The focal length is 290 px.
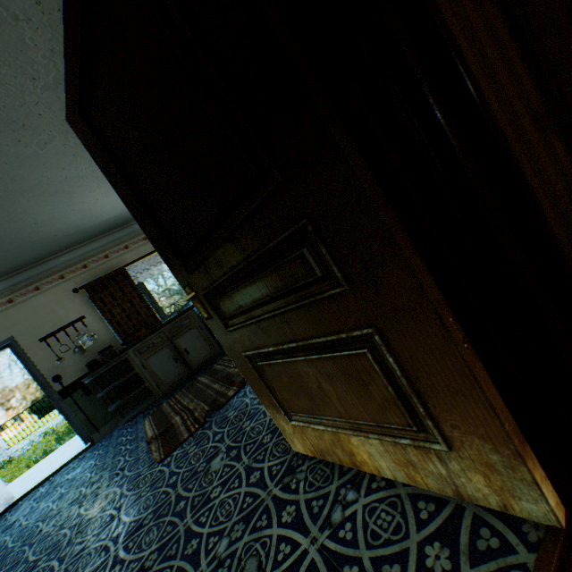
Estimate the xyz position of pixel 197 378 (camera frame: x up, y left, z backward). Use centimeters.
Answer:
(-158, 152, -490)

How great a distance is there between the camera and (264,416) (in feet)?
7.75

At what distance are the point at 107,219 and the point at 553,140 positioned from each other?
5.83 m

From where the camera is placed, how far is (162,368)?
507 centimetres

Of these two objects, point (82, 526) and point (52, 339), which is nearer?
point (82, 526)

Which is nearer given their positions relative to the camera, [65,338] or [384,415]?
[384,415]

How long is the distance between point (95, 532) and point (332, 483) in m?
2.18

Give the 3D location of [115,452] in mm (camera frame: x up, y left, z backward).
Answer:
(-2244, 2292, -3850)

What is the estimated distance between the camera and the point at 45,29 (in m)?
1.96

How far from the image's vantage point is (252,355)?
1.49 m

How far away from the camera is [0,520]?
4.12 meters

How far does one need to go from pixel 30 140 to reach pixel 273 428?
11.1ft

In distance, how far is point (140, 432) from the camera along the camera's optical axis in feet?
13.3

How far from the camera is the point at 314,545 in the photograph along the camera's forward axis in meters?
1.15

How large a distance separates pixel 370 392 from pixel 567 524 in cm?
60

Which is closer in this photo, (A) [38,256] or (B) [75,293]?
(A) [38,256]

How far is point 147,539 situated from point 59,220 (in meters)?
4.28

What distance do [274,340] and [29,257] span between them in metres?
5.43

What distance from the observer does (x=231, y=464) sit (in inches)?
79.4

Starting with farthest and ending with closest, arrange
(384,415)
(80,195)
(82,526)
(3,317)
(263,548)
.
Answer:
(3,317), (80,195), (82,526), (263,548), (384,415)

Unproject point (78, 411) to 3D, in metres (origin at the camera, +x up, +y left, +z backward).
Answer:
(-2.19, 3.63, -5.00)

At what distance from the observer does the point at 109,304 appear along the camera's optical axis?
542 centimetres

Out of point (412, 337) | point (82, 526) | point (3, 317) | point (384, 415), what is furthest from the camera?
point (3, 317)
